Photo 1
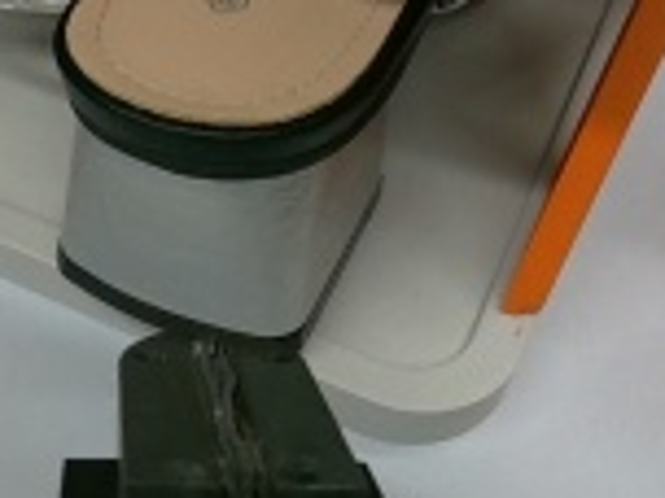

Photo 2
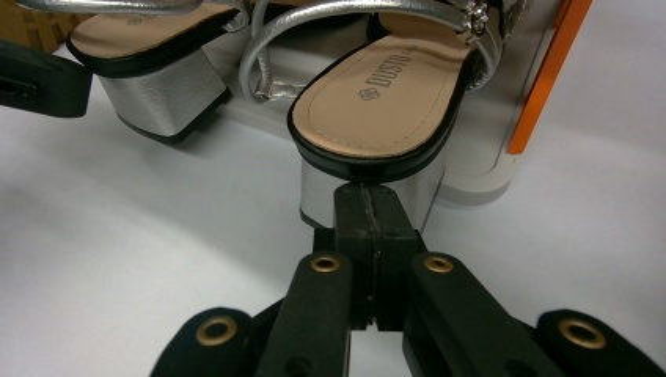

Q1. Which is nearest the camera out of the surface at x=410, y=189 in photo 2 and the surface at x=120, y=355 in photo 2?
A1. the surface at x=410, y=189 in photo 2

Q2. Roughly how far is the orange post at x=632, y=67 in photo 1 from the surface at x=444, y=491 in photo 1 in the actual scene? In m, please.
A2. 0.08 metres

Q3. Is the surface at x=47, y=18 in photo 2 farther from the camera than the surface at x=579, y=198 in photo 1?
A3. yes

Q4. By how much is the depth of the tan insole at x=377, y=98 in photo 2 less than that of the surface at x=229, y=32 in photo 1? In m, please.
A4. 0.05 metres

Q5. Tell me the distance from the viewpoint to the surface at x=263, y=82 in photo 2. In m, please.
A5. 0.21 metres

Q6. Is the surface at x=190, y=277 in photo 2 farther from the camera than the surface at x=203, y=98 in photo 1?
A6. yes

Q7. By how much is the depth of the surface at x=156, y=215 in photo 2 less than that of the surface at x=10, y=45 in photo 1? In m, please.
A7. 0.04 metres

